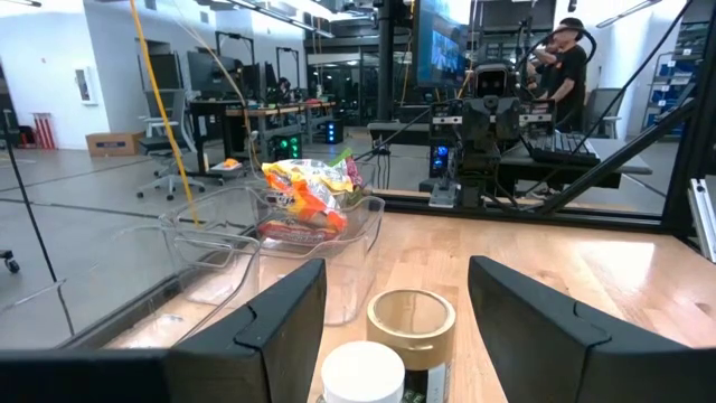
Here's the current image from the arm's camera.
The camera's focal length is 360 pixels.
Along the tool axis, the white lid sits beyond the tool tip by 5 cm.
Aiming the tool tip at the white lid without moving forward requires 1 cm left and 9 cm down.
